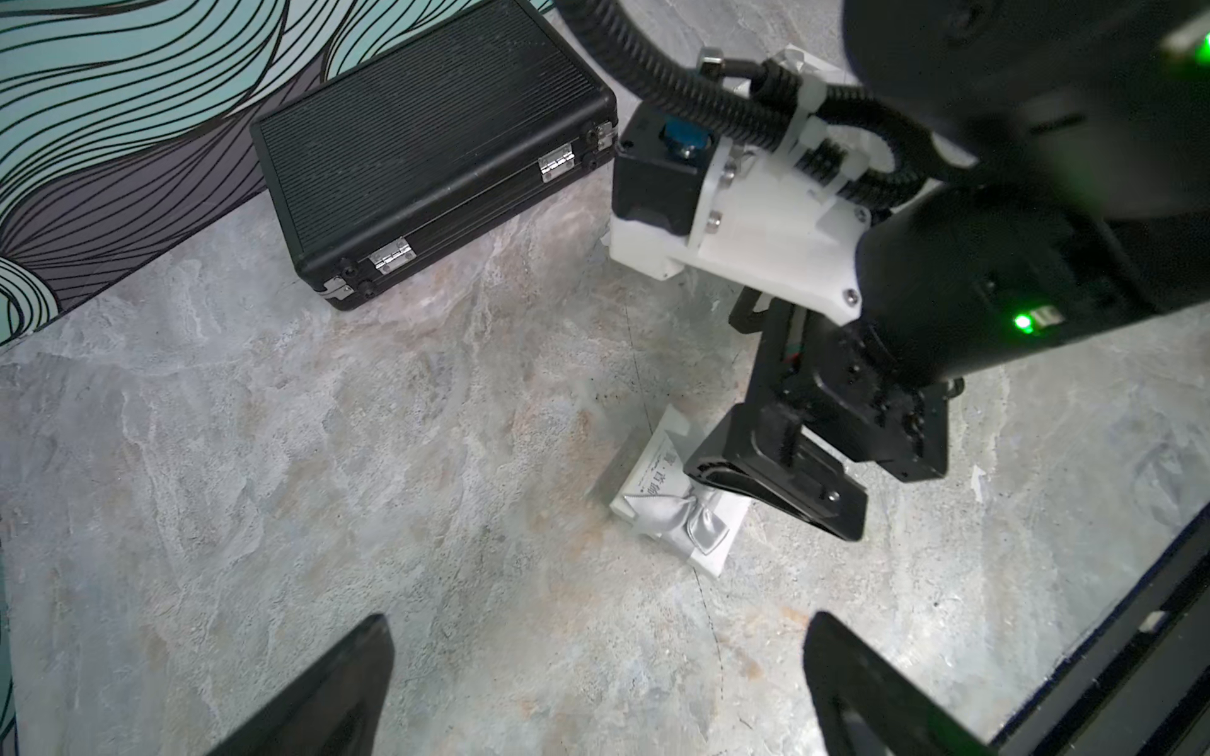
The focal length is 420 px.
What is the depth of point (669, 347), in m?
0.336
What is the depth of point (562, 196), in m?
0.406
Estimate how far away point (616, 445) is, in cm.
31.3
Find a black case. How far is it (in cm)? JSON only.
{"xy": [468, 121], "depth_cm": 36.9}
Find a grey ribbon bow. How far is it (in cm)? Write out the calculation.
Pixel: (674, 518)
Opposite edges: (634, 495), (720, 542)
Size in the image = sqrt((720 - 634)^2 + (542 - 495)^2) = 98 px
Actual size ≈ 5.5 cm
Depth = focal length * actual size / size in the image = 420 * 5.5 / 98 = 23.6 cm
